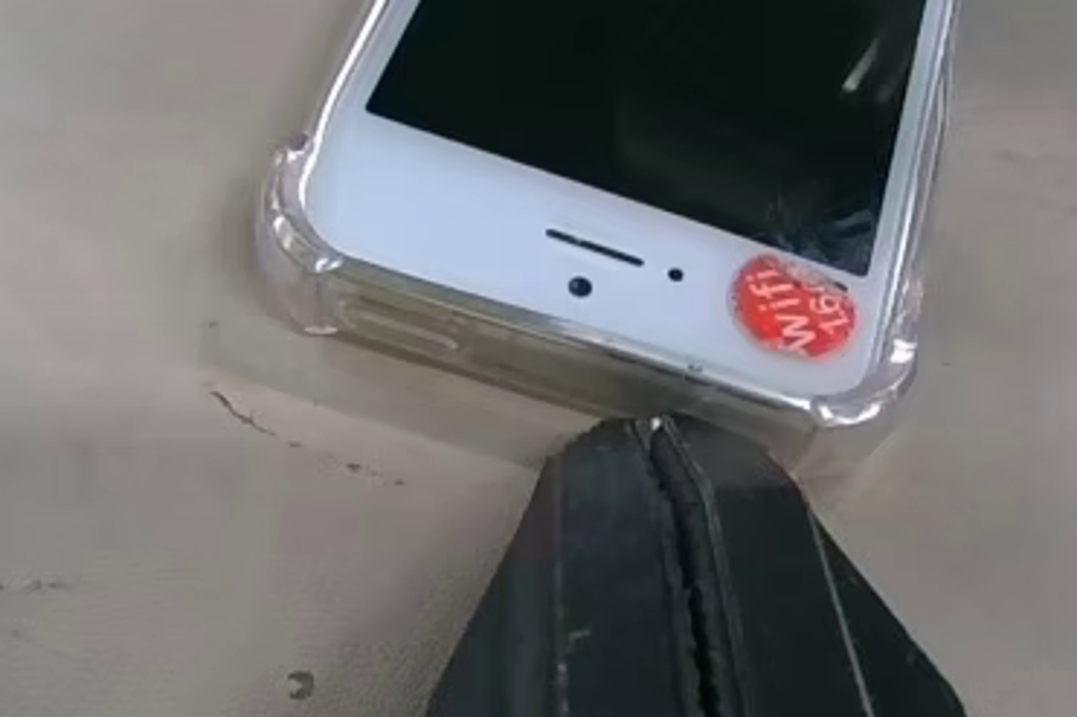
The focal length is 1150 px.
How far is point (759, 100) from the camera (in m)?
0.11
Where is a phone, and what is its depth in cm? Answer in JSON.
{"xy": [619, 149], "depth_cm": 10.8}
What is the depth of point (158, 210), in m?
0.11
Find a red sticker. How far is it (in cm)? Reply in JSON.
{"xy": [793, 309], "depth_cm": 10.1}
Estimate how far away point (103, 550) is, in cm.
9.0
